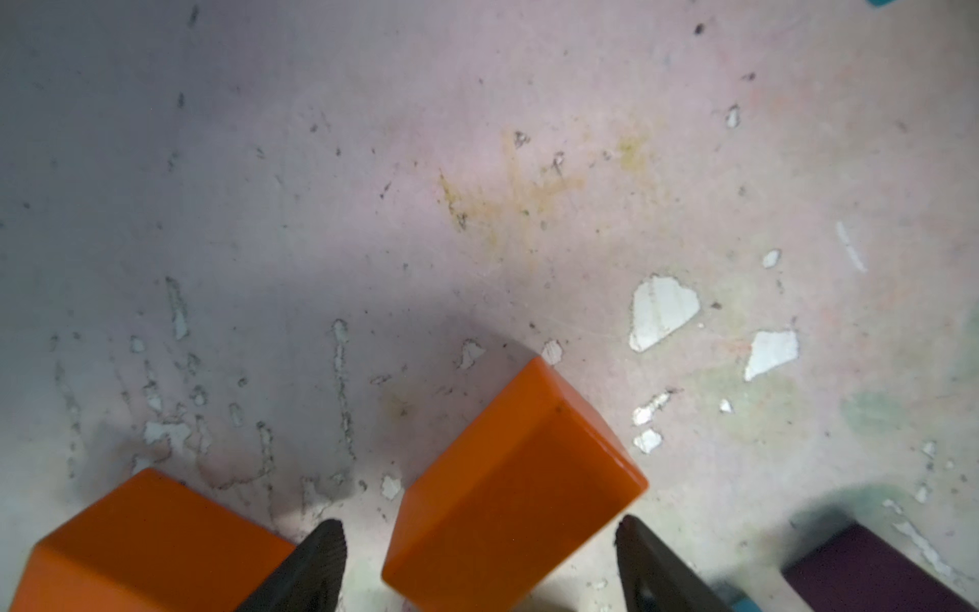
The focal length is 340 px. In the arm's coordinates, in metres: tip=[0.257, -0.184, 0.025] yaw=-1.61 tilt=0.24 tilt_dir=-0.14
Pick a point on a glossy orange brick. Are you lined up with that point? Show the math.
Glossy orange brick: at (509, 477)
Spot straight below the gripper: (481, 515)
Offset right in the picture: about 0.006 m
Offset up in the picture: about 0.022 m
Picture right, in the arm's axes = (cos(yaw), sin(yaw)) = (cos(-1.61), sin(-1.61)) = (-0.039, -0.999)
Picture up, in the arm's axes = (-sin(yaw), cos(yaw)) = (0.999, -0.039)
Move = offset right * picture right + offset up * picture up = 0.006 * (-0.039, -0.999) + 0.022 * (0.999, -0.039) = (0.022, -0.007) m
Target = tip + move = (0.257, -0.184) + (0.022, -0.007) = (0.279, -0.191) m
Distance to move = sqrt(0.022^2 + (-0.007)^2) = 0.023 m
Lined up (within 0.02 m)? 0.023 >= 0.02, so no
